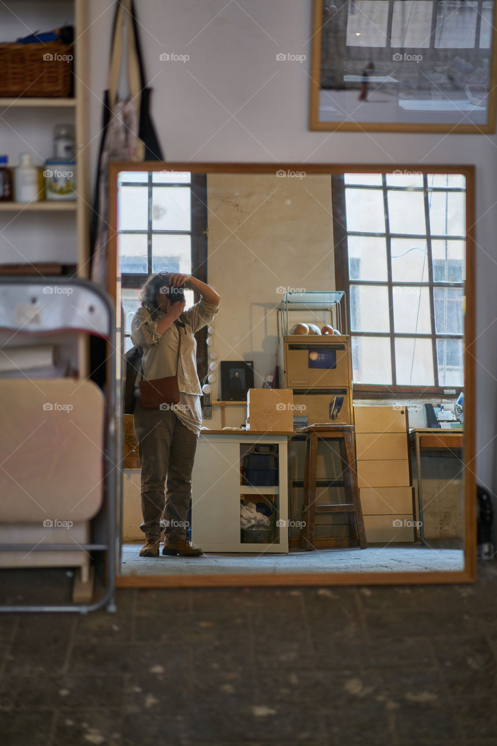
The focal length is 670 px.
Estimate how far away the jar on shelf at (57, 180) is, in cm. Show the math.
Opposite edges: (59, 159), (59, 200)
True span ~ 14.8 cm
Span in pixels = 200 - 159 = 41 px
Depth = focal length * true span / span in pixels = 670 * 14.8 / 41 = 241.9 cm
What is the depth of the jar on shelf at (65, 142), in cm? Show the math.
Opposite edges: (64, 123), (64, 160)
True span ~ 13.3 cm
Span in pixels = 160 - 123 = 37 px
Depth = focal length * true span / span in pixels = 670 * 13.3 / 37 = 240.8 cm
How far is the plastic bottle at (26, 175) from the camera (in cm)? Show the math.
Opposite edges: (26, 153), (26, 203)
True span ~ 18.1 cm
Span in pixels = 203 - 153 = 50 px
Depth = focal length * true span / span in pixels = 670 * 18.1 / 50 = 242.5 cm
